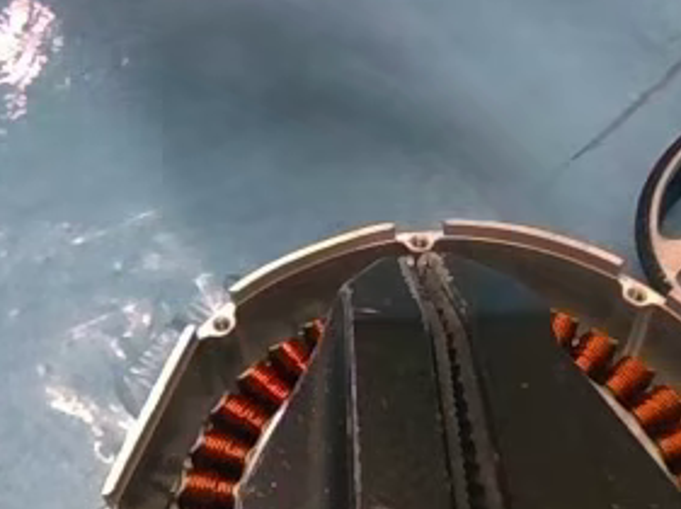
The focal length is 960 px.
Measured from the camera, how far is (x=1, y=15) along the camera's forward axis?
24.7 centimetres

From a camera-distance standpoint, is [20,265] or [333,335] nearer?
[333,335]

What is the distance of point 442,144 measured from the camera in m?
0.211

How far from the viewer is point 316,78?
0.741ft

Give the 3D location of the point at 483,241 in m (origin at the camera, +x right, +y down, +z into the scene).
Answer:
(0.023, -0.002, 0.153)

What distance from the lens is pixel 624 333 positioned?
0.151 metres

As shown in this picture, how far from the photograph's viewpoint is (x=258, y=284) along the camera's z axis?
149mm

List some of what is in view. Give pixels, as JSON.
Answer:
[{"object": "motor housing", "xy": [248, 435]}]

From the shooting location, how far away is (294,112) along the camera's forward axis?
0.219 metres

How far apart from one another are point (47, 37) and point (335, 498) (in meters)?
0.203

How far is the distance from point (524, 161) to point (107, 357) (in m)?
0.096

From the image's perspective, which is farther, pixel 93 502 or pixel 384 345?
pixel 93 502

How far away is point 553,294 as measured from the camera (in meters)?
0.155

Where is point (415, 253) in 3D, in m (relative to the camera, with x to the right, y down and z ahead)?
(0.012, 0.000, 0.155)

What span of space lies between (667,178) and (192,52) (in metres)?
0.117

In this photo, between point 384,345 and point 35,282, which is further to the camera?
point 35,282

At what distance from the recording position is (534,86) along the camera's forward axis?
0.221m
